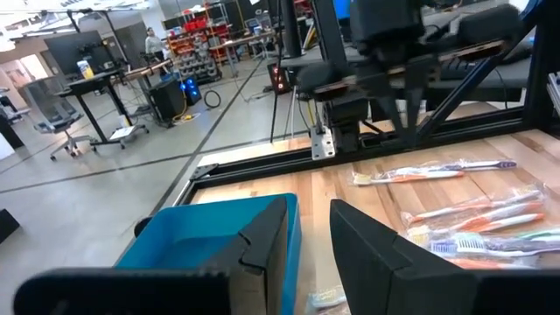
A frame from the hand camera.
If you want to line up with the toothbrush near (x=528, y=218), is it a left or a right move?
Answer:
The toothbrush near (x=528, y=218)? right.
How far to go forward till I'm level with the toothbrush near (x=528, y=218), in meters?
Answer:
Roughly 0.225 m.
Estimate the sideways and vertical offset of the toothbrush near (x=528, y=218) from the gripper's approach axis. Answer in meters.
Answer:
It's 0.311 m to the right and 0.142 m down.
